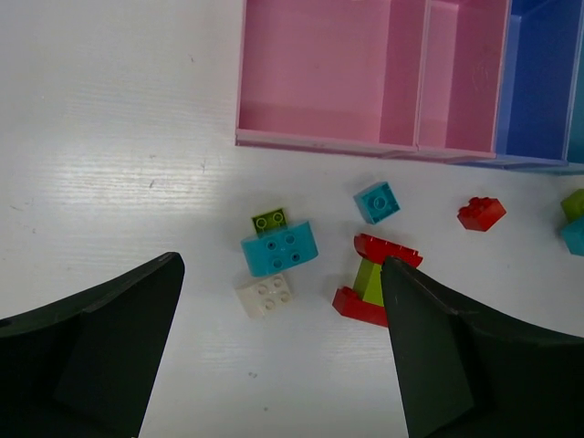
If the image were flipped left-to-right, on which side of the whitish brick @ (265, 296) would the lone small red brick @ (481, 213) be, right or left?
left
Would moving the small yellow-green brick @ (268, 221) a bit to the right, as the camera sees it, bring it sideways closer to the lone small red brick @ (481, 213)?
yes
When passing the small yellow-green brick @ (268, 221) over to the small teal square brick @ (378, 203), does the object travel leftward in the photo?
no
If this photo were printed on thin paper and held up to a light, would the small teal square brick @ (378, 203) look to the right or left of the whitish brick @ (265, 296) when seen from the back?
left
Measuring distance in pixels from the image's bottom edge, which of the whitish brick @ (265, 296) or the small teal square brick @ (378, 203) is closer?
the whitish brick
